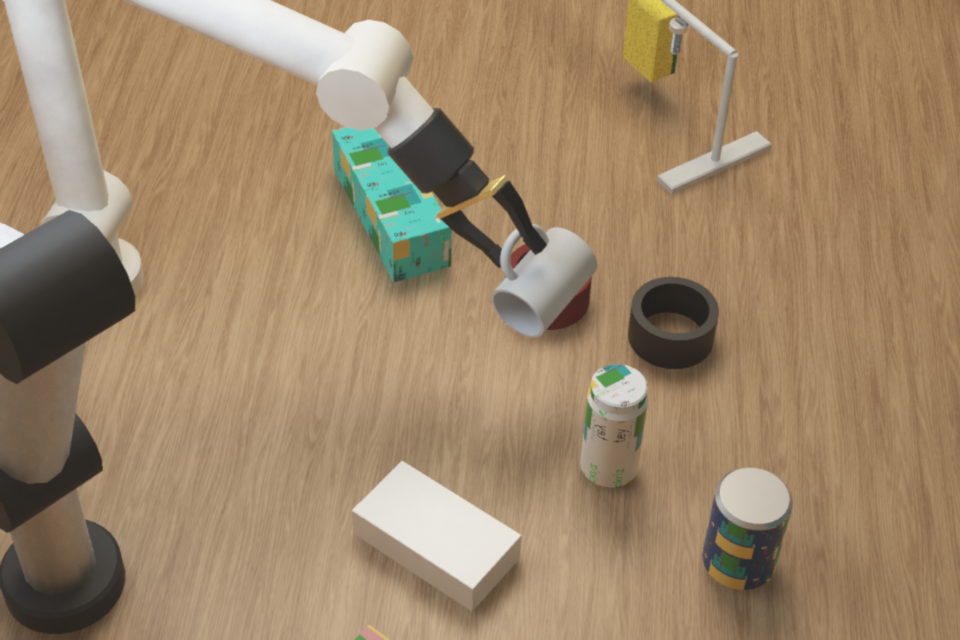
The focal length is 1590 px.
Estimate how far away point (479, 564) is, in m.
1.54
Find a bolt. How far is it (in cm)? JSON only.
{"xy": [677, 31], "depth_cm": 193.4}
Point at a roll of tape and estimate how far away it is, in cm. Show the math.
Pixel: (677, 302)
Edge pixels: (667, 368), (679, 277)
Span in the image = sqrt((679 - 667)**2 + (368 - 277)**2) = 92 px
Actual span ~ 10.8 cm
Distance = focal length * actual span / span in the image = 1590 * 10.8 / 92 = 186.7 cm
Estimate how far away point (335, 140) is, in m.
1.93
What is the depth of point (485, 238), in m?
1.65
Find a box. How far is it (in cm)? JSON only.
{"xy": [391, 206], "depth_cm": 184.7}
